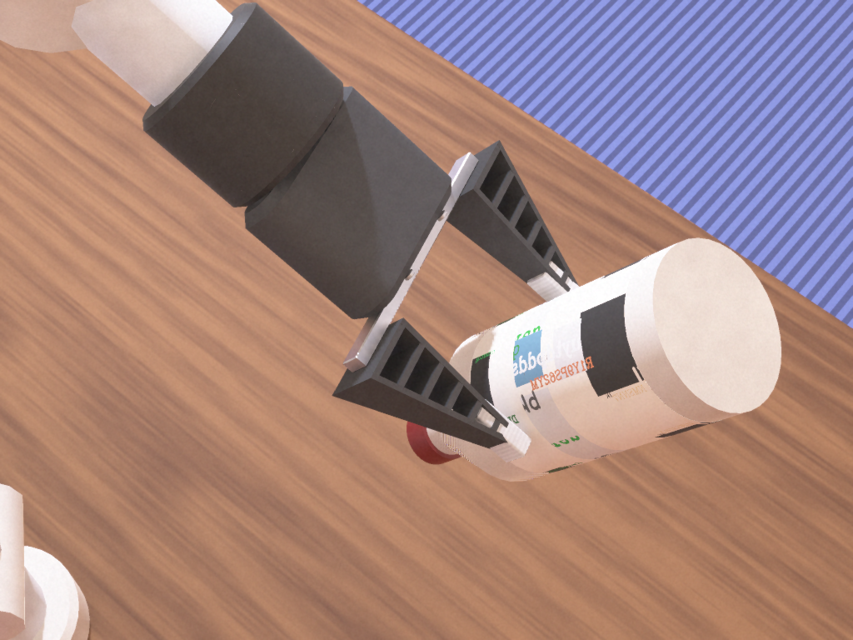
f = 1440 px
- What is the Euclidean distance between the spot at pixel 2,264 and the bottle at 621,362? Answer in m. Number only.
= 0.504
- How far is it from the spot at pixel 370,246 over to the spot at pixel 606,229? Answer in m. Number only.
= 0.384
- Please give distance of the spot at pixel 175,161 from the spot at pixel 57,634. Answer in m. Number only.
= 0.330
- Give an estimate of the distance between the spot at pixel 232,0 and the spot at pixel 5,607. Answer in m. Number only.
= 0.498
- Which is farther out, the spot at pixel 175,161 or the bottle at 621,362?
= spot at pixel 175,161
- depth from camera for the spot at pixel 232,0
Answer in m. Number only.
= 1.011
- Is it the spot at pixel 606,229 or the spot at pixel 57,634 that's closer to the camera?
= spot at pixel 57,634
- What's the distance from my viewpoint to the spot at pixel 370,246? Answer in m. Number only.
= 0.558
